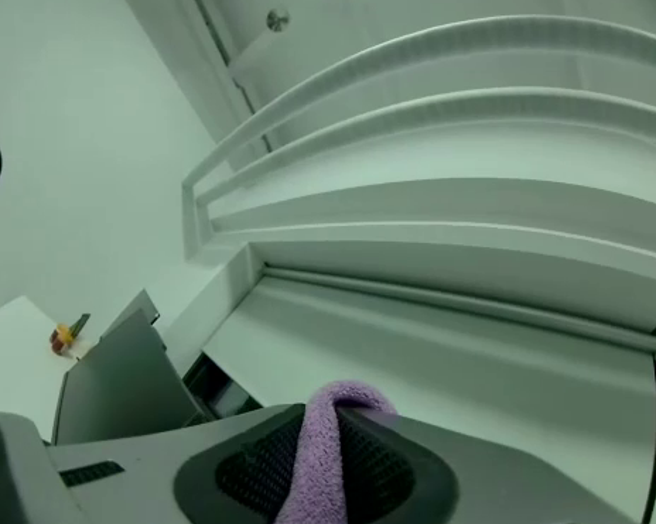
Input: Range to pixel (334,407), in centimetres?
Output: 9.1 cm
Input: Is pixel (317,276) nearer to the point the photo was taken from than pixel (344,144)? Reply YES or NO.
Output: NO
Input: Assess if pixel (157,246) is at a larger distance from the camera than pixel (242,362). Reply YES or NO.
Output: YES
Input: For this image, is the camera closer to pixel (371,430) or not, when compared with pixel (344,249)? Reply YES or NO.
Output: YES
